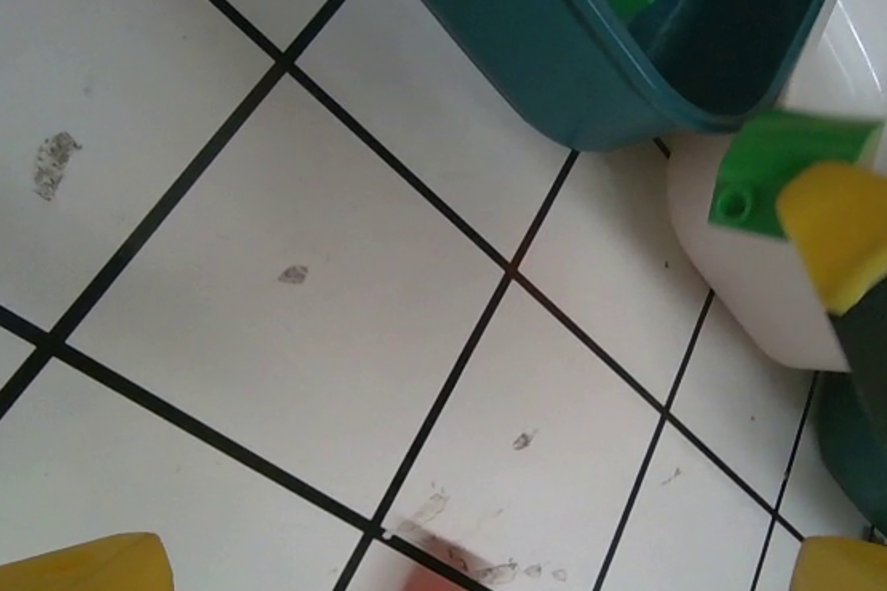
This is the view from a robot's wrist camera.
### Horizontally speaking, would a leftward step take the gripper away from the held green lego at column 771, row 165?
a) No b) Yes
b)

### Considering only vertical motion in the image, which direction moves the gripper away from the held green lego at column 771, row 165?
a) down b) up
a)

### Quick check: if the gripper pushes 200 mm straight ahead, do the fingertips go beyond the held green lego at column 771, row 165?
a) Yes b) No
a)

